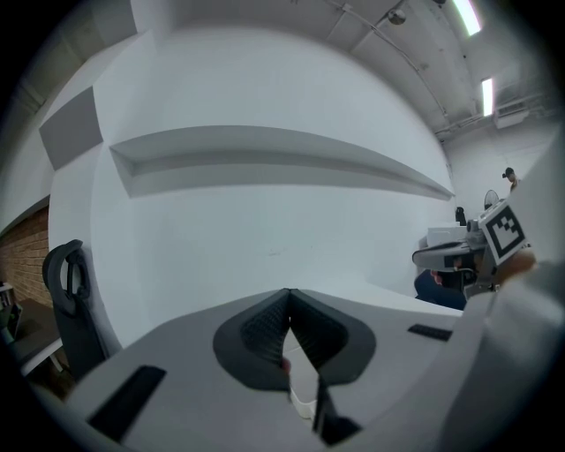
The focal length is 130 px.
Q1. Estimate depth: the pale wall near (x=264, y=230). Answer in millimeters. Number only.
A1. 516

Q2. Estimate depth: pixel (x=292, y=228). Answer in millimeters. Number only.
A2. 555

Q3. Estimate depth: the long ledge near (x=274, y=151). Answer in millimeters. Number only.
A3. 532

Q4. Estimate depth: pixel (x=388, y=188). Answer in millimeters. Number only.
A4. 817

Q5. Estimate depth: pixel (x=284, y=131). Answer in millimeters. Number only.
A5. 408

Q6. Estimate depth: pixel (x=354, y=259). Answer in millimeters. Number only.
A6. 665

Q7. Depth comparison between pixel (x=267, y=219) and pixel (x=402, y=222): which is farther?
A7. pixel (x=402, y=222)

